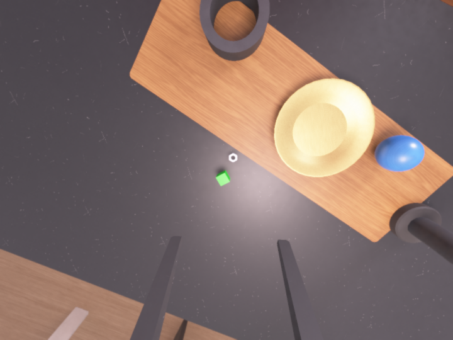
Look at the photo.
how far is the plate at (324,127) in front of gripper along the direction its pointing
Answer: 275 millimeters
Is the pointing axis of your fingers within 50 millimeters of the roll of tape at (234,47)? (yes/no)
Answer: no
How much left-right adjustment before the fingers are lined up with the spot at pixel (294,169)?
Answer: 129 millimeters right
